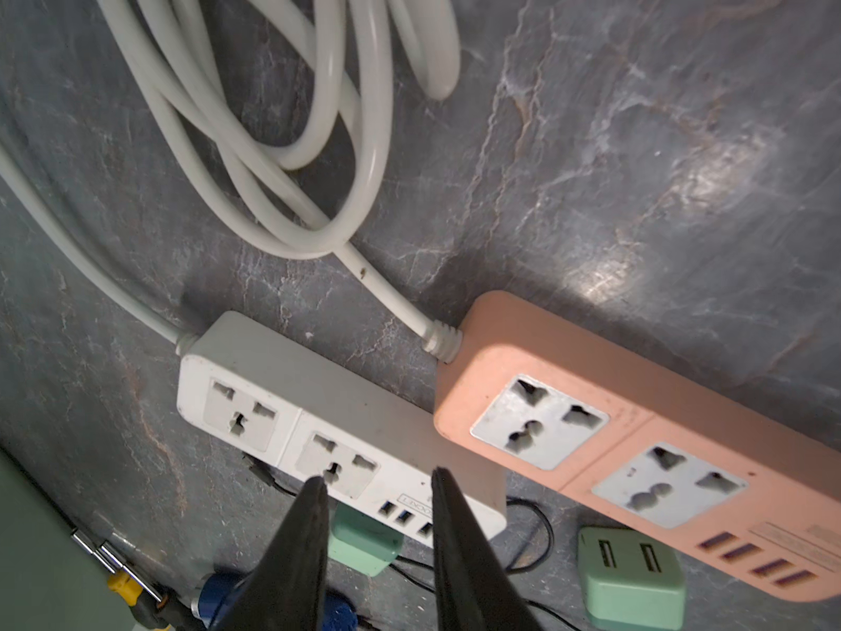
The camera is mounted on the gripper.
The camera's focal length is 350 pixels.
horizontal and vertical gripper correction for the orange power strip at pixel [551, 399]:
right 5.7 cm, then up 0.9 cm
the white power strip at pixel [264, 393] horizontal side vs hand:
left
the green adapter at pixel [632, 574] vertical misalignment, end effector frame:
down 9.4 cm
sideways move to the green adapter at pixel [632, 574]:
right 12.1 cm
